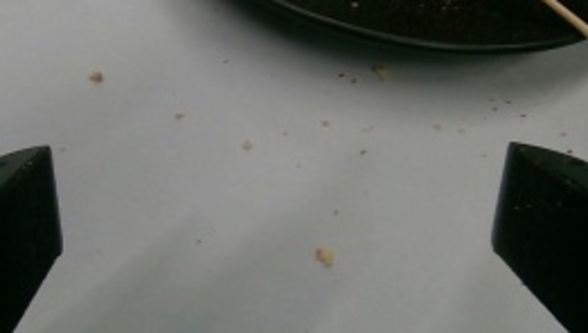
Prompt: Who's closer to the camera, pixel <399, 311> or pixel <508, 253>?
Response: pixel <508, 253>

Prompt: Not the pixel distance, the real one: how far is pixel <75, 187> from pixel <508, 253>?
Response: 10.9 cm

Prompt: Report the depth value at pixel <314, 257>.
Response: 13.7 cm

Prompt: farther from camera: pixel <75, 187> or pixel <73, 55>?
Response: pixel <73, 55>

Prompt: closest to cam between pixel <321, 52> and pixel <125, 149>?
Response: pixel <125, 149>

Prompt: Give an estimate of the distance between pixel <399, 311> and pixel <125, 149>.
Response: 9.0 cm

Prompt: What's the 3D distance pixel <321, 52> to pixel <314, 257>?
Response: 7.6 cm

